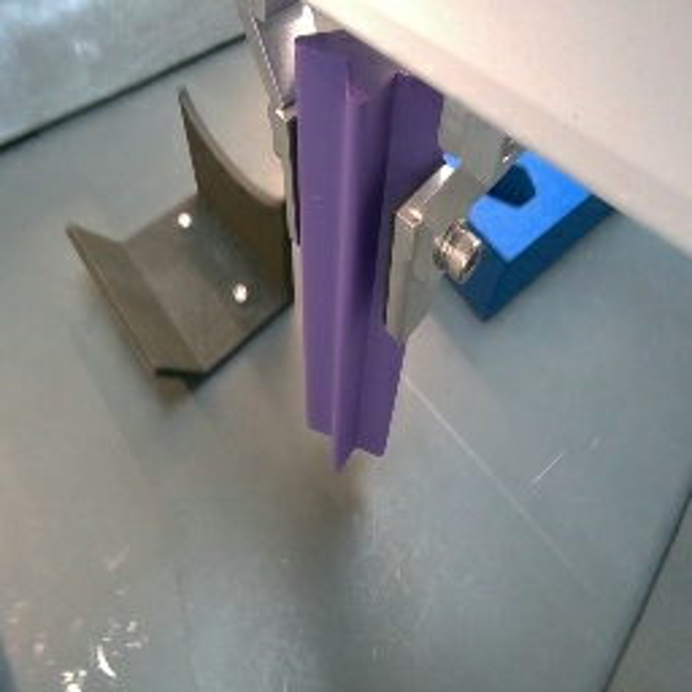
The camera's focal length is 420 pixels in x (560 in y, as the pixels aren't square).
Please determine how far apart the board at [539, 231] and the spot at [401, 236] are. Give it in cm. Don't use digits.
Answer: twenty-one centimetres
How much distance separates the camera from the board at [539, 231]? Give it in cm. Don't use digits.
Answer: twenty-nine centimetres
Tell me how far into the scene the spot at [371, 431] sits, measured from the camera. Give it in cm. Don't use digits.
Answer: twenty-one centimetres
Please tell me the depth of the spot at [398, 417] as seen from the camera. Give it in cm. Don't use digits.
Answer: twenty-eight centimetres
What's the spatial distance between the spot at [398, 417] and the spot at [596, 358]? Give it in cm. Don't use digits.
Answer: fifteen centimetres
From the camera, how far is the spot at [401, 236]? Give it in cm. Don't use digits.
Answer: twelve centimetres
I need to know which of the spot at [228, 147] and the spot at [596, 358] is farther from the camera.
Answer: the spot at [228, 147]
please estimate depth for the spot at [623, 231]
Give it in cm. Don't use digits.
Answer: thirty-six centimetres
